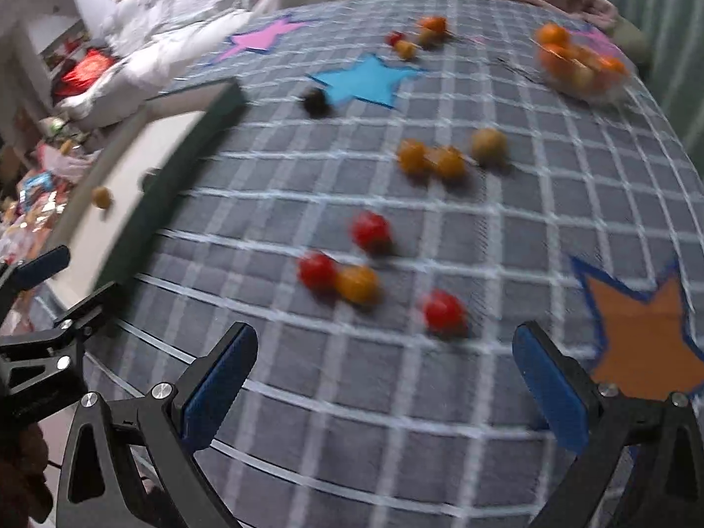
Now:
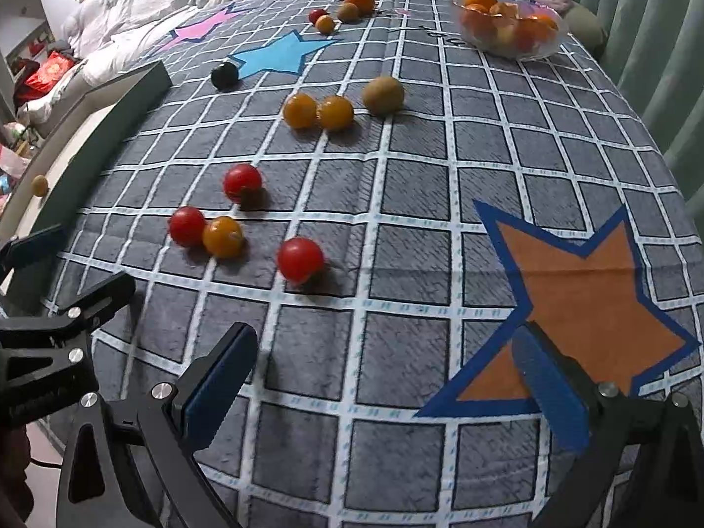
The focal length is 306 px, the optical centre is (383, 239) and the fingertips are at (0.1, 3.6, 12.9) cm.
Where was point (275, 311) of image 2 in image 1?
[417, 354]
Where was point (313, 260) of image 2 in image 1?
[455, 313]
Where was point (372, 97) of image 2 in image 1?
[482, 150]
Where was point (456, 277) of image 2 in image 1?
[559, 324]
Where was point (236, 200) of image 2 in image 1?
[366, 247]
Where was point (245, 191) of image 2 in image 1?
[377, 241]
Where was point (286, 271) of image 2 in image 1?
[433, 322]
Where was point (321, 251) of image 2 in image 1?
[459, 304]
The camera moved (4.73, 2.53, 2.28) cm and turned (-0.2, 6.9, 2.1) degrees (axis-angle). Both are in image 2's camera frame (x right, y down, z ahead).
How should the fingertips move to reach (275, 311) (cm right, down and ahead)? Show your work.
In image 1: (417, 354)
Lens distortion: too large to triangulate
Depth: about 12.2 cm
Right of the camera: about -4.6 cm
Down from the camera: about 3.1 cm
From the fingertips = (right, down, depth) - fingertips = (-4.6, 3.1, 12.2) - (0.1, 3.6, 12.9) = (-4.7, -0.5, -0.7) cm
Between the fingers? maybe
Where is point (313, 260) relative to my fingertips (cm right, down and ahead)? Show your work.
In image 1: (455, 313)
Lens distortion: small
Corrected for the turn = (455, 313) rotated by (0.2, -6.9, -2.1) degrees = (420, 308)
Disparity in x = 420 - 313 = 107 px
Pixels from centre = 420 - 383 = 37 px
Depth = (focal length * move right - pixels from centre * move ahead) / disparity = (306 * 4.73 - 37 * 2.28) / 107 = (1447.38 - 84.36) / 107 = 1363.02 / 107 = 12.7 cm
Right of the camera = (x - centre x) * depth / focal length = (313 - 383) * 12.7 / 306 = -2.9 cm
Down from the camera = (y - centre y) * depth / focal length = (260 - 239) * 12.7 / 306 = 0.9 cm
From the fingertips = (right, down, depth) - fingertips = (-2.9, 0.9, 12.7) - (0.1, 3.6, 12.9) = (-3.0, -2.7, -0.2) cm
Between the fingers? no
